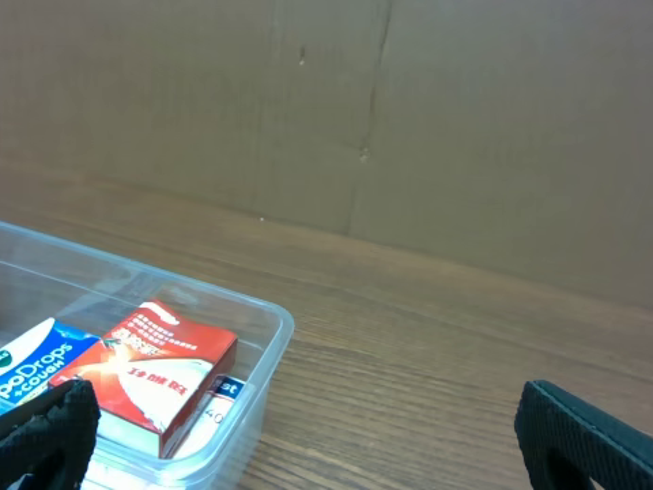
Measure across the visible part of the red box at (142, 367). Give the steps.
Real size ≈ 7.2 cm
Opposite edges: (102, 339), (201, 409)
Size in the image = √((201 − 102)² + (409 − 339)²) = 121 px
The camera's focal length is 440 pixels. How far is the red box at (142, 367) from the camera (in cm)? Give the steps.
Distance from the camera = focal length × real size / size in the image = 440 × 7.2 / 121 = 26.2 cm
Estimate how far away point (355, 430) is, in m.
0.327
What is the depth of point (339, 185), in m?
0.624
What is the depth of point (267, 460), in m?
0.295
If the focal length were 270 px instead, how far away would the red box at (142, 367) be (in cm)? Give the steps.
Distance from the camera = focal length × real size / size in the image = 270 × 7.2 / 121 = 16.1 cm
